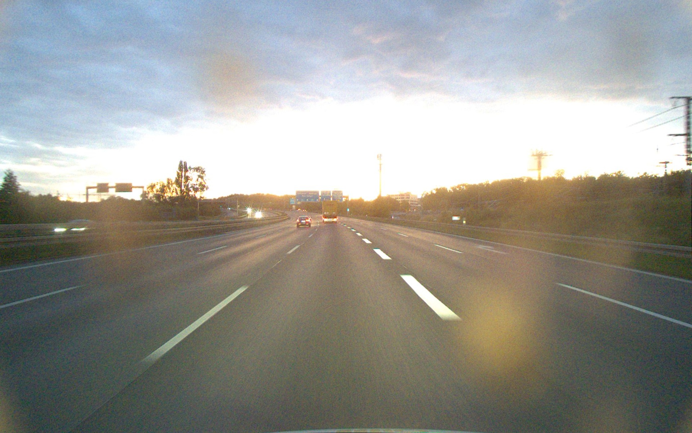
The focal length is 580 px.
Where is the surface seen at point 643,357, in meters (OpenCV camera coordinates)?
(3.25, 1.53, 6.48)

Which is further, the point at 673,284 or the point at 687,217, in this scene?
the point at 687,217

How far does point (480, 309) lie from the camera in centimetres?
979

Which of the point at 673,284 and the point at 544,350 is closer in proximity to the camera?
the point at 544,350

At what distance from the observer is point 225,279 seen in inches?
571

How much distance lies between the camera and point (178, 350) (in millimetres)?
6706

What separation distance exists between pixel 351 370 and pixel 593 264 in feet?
50.2

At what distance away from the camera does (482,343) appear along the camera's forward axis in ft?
23.5

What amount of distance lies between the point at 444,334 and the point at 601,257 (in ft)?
49.4

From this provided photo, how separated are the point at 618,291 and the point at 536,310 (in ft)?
11.6

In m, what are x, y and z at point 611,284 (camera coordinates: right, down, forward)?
(6.03, 1.58, 13.52)

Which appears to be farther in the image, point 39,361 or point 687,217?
point 687,217

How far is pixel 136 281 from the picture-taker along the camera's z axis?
45.6 ft

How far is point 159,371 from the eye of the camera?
582 cm

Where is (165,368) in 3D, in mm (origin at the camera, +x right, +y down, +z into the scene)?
(-1888, 1504, 5912)

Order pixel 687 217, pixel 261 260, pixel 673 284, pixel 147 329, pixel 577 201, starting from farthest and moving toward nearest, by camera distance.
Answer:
1. pixel 577 201
2. pixel 687 217
3. pixel 261 260
4. pixel 673 284
5. pixel 147 329

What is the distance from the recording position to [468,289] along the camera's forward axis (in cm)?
1245

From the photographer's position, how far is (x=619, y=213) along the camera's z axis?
2968 cm

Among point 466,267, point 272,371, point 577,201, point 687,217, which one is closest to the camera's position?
point 272,371

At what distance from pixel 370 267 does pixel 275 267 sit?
2.93 metres

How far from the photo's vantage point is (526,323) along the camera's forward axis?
336 inches

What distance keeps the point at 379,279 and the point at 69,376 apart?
9.53m

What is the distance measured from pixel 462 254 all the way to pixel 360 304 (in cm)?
1363
